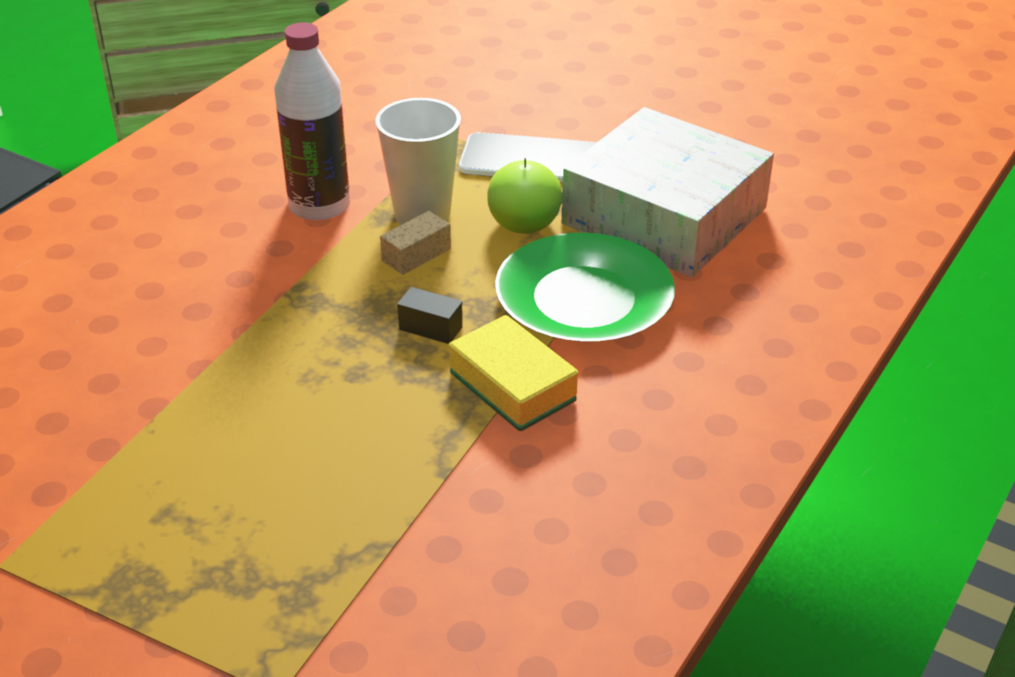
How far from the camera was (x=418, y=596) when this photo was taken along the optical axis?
96.3 cm

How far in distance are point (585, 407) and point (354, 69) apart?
0.62 metres

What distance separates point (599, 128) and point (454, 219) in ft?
0.76

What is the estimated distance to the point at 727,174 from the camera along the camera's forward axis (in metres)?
1.27

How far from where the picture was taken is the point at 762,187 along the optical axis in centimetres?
130.6

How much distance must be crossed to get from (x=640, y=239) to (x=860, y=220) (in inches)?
9.07

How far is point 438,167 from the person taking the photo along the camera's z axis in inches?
49.74

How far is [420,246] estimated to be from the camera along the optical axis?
125.1cm

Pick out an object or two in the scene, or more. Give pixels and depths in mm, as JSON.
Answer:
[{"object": "box", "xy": [415, 242], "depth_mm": 1243}, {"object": "sponge", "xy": [513, 372], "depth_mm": 1096}]

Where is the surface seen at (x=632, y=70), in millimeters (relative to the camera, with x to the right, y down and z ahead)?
(143, -308, 1560)

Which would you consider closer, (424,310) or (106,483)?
(106,483)

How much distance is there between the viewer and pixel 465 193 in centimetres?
135.8

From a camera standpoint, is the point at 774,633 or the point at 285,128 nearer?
the point at 285,128

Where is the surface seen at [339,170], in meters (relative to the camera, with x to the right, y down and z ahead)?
(-0.161, -0.161, 1.306)

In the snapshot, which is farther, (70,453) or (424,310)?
(424,310)

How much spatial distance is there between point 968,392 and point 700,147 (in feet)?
4.10

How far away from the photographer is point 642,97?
1.51 m

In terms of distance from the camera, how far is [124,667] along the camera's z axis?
915 mm
